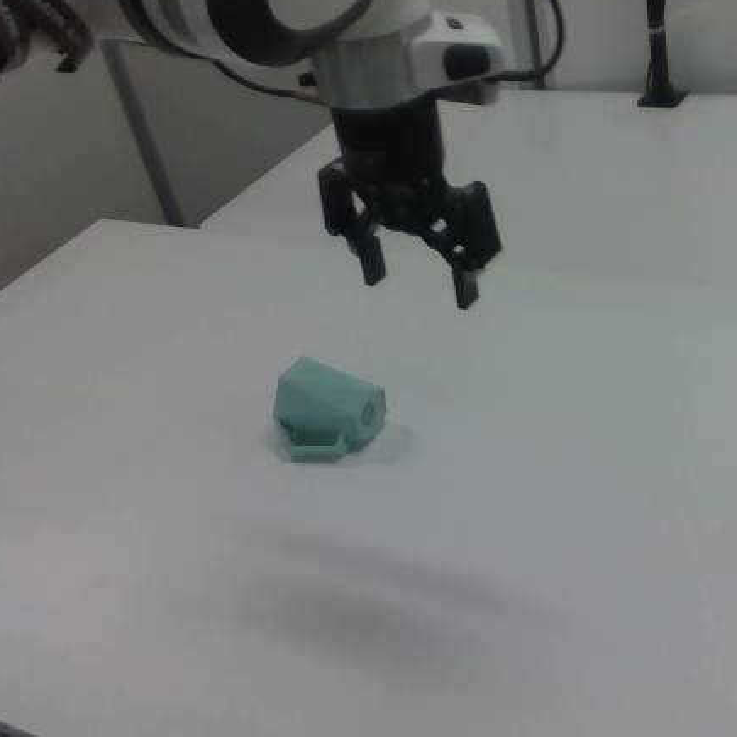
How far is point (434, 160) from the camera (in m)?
0.73
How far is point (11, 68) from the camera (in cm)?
58.7
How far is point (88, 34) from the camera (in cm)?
62.4
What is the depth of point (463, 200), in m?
0.72
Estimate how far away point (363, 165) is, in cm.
71.7
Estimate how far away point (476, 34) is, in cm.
69.8
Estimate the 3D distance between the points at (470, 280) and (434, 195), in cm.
7.2
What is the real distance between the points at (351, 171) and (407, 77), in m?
0.09
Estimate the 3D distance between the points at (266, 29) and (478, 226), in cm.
21.8
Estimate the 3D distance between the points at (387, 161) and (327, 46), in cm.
8.8
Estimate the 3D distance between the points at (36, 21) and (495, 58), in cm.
28.2
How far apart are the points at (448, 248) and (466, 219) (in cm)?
3.6
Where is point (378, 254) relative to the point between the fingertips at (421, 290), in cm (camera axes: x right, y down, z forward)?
-3.5, -2.9, 1.4
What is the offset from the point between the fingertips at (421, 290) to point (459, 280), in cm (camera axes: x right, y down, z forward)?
3.3, -0.6, -4.6
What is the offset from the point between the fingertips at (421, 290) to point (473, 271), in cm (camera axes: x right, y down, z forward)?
4.3, -1.2, -4.2
